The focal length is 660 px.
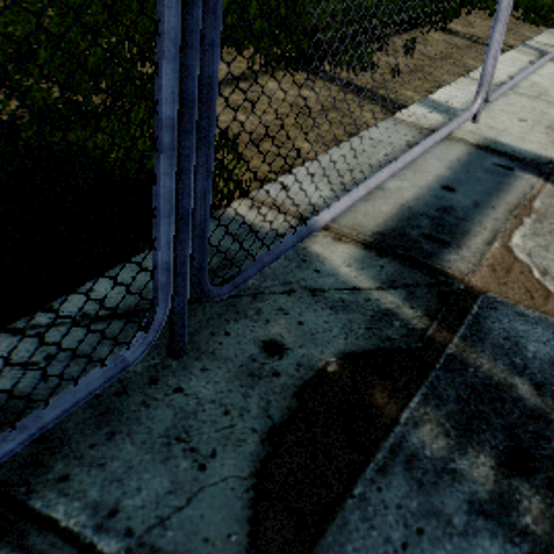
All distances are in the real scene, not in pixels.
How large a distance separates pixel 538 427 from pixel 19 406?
6.06ft

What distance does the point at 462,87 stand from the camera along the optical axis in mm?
6244

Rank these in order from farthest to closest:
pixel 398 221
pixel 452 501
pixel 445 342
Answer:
pixel 398 221
pixel 445 342
pixel 452 501

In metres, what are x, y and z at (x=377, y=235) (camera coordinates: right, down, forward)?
(0.58, -0.24, 3.61)

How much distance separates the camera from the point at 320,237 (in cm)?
354

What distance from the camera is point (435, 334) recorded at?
115 inches

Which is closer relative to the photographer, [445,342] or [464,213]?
[445,342]

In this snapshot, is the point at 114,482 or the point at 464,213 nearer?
the point at 114,482

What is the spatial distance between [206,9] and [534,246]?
97.1 inches

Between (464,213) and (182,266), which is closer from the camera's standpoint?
(182,266)

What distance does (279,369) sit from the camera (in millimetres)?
2676

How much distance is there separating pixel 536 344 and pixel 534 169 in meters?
2.19

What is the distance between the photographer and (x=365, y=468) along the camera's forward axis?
2.30 meters

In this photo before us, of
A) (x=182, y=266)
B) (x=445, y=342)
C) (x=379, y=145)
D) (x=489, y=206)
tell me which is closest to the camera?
(x=182, y=266)

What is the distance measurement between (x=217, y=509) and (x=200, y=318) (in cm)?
93

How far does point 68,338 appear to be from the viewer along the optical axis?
276 cm

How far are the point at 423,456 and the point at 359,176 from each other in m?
2.29

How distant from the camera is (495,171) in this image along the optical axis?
14.9ft

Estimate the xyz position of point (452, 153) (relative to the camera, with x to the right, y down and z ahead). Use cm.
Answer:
(133, -93, 474)

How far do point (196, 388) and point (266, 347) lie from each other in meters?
0.35

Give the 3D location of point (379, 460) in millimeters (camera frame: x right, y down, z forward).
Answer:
(373, 621, 2326)

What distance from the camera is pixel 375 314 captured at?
119 inches

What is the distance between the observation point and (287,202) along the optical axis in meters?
3.84
